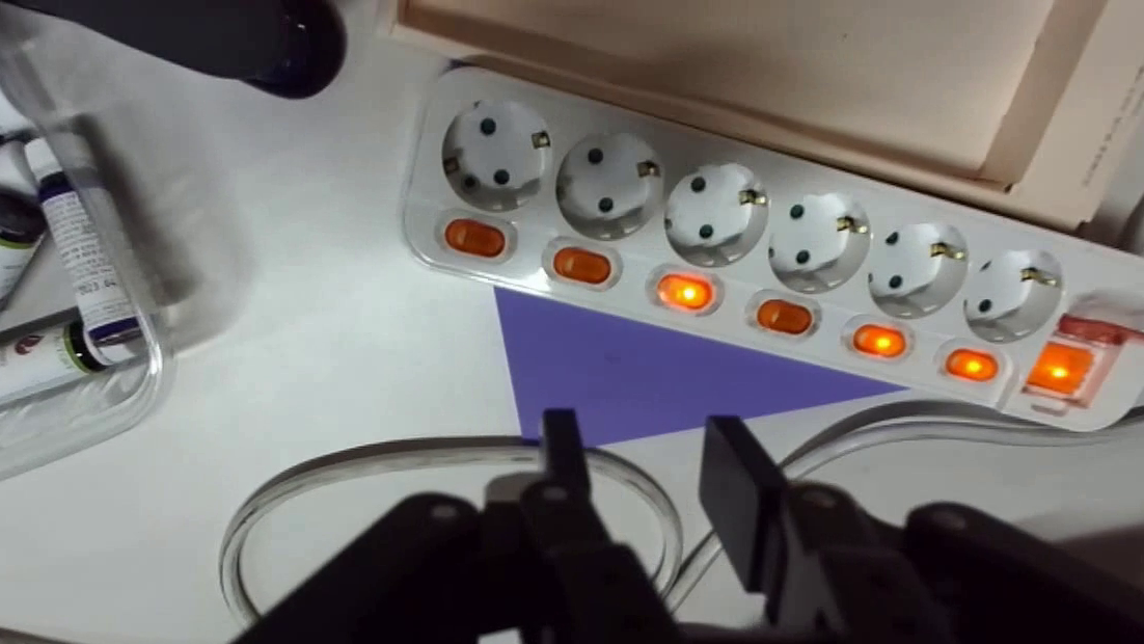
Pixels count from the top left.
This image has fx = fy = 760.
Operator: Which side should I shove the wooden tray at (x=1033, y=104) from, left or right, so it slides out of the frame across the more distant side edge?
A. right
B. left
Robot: A.
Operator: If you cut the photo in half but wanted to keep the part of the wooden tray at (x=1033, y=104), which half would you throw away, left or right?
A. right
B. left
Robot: B.
